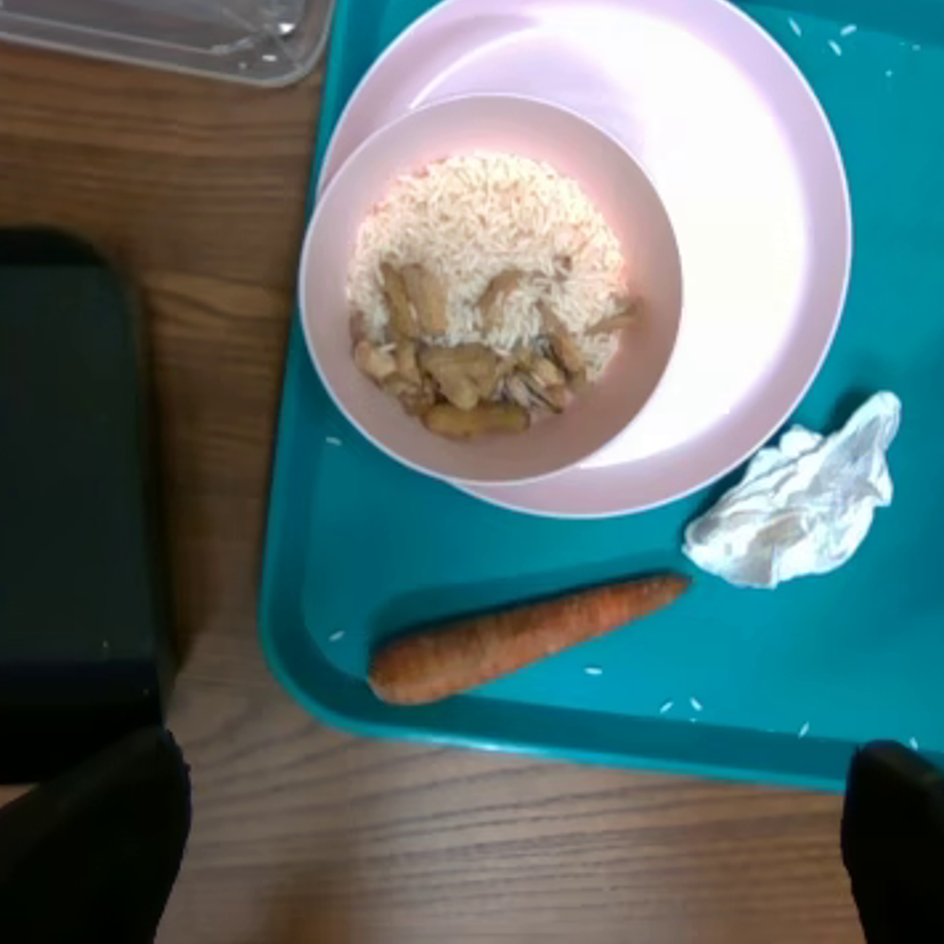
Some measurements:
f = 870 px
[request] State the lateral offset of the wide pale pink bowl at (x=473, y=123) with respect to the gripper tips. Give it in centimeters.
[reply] Left: 1.5 centimeters.
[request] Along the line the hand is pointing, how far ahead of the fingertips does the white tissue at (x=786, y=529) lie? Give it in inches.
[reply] Around 8.1 inches.
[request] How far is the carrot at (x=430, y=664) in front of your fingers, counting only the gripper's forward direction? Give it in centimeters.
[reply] Around 18.4 centimeters.
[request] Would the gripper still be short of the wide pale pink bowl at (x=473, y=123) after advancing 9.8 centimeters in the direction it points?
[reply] Yes.
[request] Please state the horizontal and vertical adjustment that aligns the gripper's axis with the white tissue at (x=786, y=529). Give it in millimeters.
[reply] Right: 99 millimeters and down: 89 millimeters.
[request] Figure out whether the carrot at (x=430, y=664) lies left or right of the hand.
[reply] Left.
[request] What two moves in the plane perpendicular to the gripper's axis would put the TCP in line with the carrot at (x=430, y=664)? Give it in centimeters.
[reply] Left: 3.3 centimeters and down: 13.3 centimeters.
